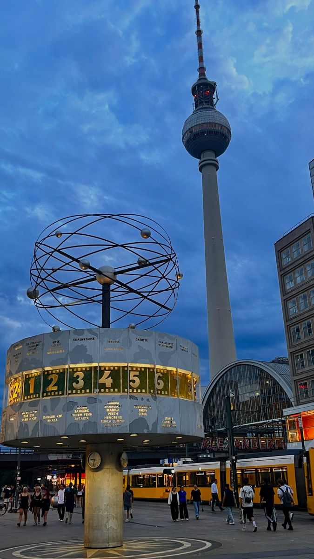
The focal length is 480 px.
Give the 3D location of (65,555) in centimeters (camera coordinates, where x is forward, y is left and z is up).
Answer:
(1517, 289, -873)

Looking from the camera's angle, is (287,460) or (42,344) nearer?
(42,344)

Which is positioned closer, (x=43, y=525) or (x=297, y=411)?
(x=43, y=525)

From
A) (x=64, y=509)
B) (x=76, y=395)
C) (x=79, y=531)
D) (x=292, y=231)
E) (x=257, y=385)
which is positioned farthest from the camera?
(x=257, y=385)

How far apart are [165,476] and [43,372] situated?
29925 mm

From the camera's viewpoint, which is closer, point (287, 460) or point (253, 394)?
point (287, 460)

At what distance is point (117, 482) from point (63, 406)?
12.4 feet

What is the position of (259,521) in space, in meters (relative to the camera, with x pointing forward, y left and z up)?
(24.42, -5.22, -12.32)

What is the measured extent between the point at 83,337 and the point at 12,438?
4411 millimetres

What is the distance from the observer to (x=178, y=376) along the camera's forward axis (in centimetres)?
1819

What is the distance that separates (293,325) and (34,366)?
45.0m

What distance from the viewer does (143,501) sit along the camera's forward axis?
161ft

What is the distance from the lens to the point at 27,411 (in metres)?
17.0

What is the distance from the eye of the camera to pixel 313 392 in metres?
53.0

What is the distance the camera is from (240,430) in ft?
210

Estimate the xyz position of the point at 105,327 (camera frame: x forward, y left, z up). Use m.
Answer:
(19.19, 2.05, -1.91)

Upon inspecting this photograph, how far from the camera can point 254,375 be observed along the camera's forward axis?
260ft

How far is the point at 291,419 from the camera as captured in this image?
55188 mm

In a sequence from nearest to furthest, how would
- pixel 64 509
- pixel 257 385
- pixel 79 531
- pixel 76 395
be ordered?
pixel 76 395 < pixel 79 531 < pixel 64 509 < pixel 257 385

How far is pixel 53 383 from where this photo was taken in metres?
16.9

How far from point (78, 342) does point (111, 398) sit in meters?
2.32

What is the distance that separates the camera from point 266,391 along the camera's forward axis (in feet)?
247

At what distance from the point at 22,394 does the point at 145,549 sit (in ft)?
22.1
